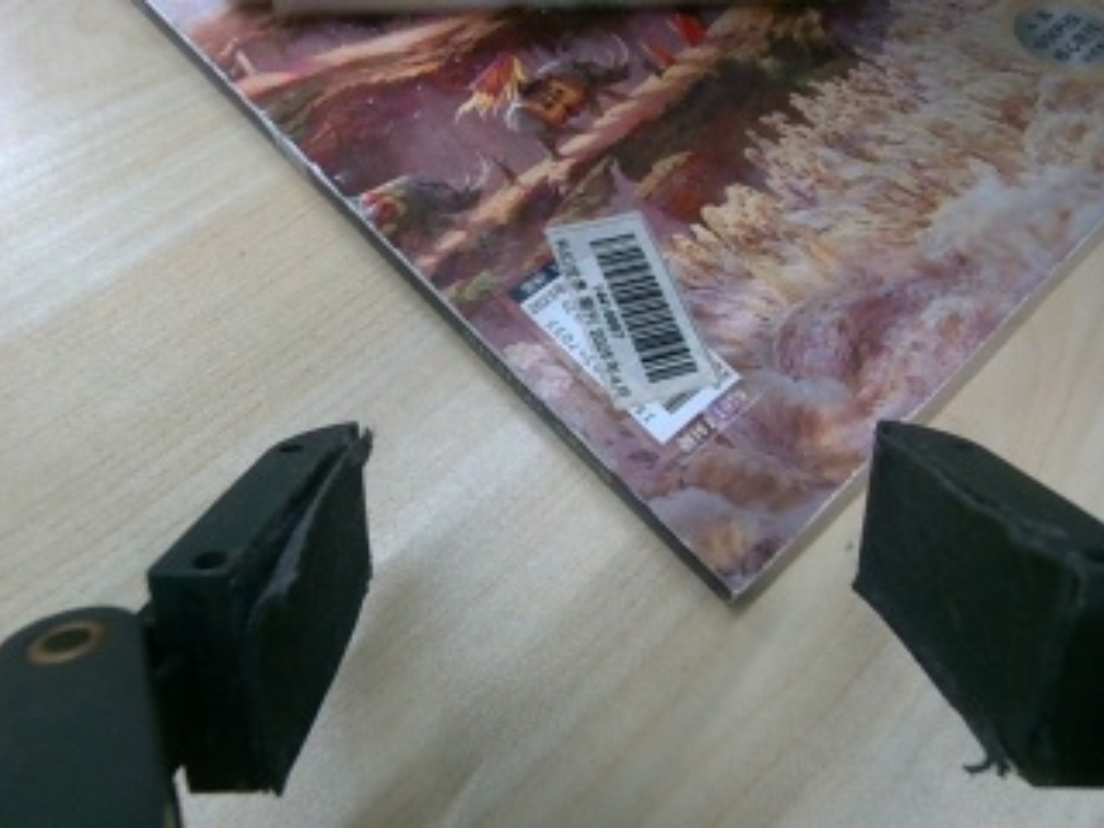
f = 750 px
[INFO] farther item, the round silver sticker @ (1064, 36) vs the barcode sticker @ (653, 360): round silver sticker
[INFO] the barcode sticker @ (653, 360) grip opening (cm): 1.7
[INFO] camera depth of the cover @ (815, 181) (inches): 6.0
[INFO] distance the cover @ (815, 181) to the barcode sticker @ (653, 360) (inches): 2.3
